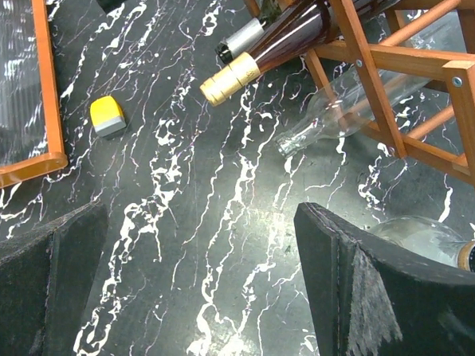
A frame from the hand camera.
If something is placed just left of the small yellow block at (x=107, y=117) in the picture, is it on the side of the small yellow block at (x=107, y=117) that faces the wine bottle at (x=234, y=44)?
No.
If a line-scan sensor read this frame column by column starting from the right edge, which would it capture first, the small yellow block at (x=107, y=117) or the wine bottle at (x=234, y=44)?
The wine bottle.
